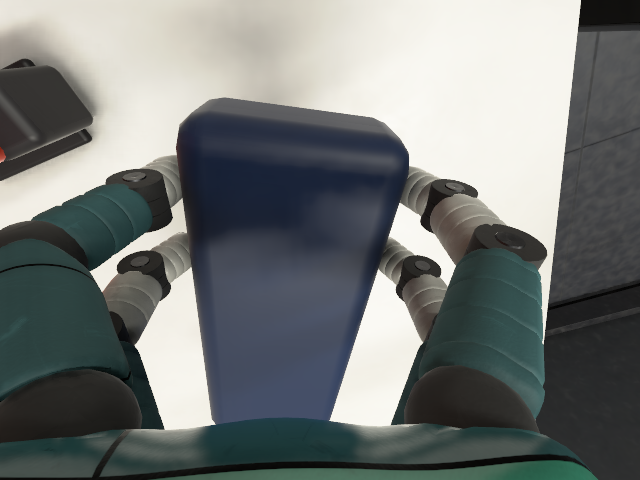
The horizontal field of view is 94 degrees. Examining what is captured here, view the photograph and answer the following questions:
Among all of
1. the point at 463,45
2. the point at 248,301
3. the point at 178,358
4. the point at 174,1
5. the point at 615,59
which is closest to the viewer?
the point at 248,301

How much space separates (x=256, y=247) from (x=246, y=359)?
74mm

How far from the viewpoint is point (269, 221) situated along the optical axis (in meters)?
0.111

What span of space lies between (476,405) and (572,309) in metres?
2.024

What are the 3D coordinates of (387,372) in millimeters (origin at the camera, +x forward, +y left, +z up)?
(518, -117, -230)

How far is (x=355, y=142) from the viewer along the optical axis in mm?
101

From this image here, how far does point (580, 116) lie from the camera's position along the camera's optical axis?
1.086 metres

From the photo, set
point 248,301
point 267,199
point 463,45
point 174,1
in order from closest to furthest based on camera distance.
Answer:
point 267,199
point 248,301
point 174,1
point 463,45

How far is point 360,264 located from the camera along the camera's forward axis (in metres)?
0.126

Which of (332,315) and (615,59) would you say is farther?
(615,59)

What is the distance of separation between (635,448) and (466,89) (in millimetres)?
1645

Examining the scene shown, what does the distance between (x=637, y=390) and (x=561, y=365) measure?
251 millimetres

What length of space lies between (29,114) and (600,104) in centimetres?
153.0

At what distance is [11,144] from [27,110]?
1.01 inches

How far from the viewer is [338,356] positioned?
162mm

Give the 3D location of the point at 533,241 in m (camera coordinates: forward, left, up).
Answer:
(0.079, -0.056, 0.000)

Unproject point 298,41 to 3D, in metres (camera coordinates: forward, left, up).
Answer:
(0.245, 0.018, 0.163)

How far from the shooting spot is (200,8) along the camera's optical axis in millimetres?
229

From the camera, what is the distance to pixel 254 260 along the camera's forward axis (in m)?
0.121

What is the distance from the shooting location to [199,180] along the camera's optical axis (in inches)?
3.98

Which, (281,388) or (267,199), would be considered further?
(281,388)

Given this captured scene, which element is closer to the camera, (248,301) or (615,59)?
(248,301)

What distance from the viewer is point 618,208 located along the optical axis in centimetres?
132.0
